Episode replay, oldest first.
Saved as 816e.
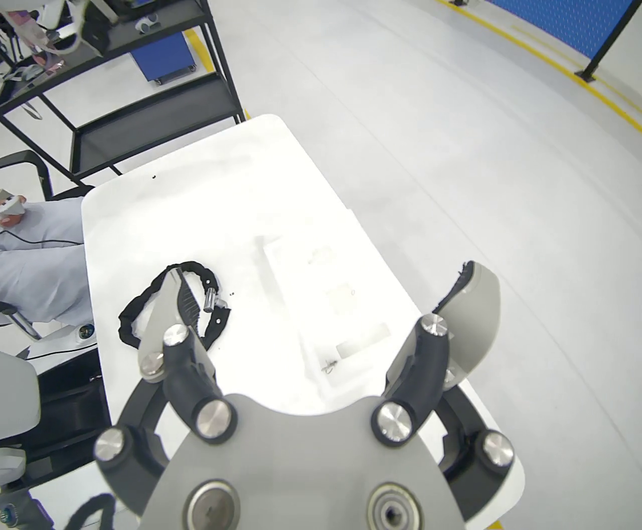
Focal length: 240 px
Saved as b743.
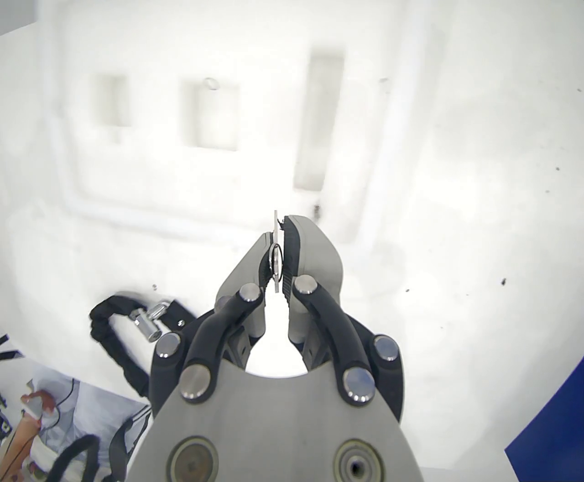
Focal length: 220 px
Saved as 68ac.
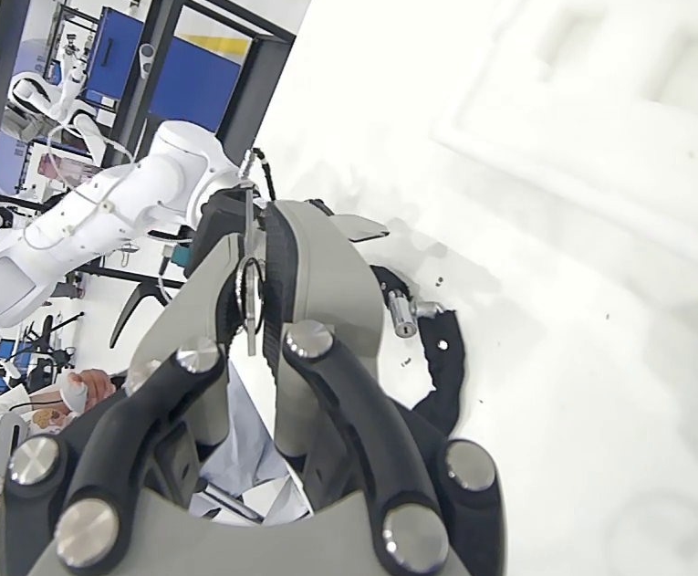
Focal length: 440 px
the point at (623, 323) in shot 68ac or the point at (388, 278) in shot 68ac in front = point at (623, 323) in shot 68ac
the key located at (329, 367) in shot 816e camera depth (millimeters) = 386
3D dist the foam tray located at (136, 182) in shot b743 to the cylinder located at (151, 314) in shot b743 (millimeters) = 177
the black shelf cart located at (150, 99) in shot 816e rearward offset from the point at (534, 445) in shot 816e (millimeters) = 322
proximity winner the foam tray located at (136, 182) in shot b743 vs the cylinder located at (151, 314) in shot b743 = foam tray
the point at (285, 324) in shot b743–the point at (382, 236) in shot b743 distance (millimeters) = 154
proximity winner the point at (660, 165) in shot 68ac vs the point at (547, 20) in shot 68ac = point at (660, 165) in shot 68ac
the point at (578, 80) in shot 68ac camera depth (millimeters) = 316
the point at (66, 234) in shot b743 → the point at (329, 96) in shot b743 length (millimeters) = 370
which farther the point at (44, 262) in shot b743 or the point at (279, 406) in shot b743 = point at (44, 262) in shot b743
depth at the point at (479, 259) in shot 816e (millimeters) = 1111
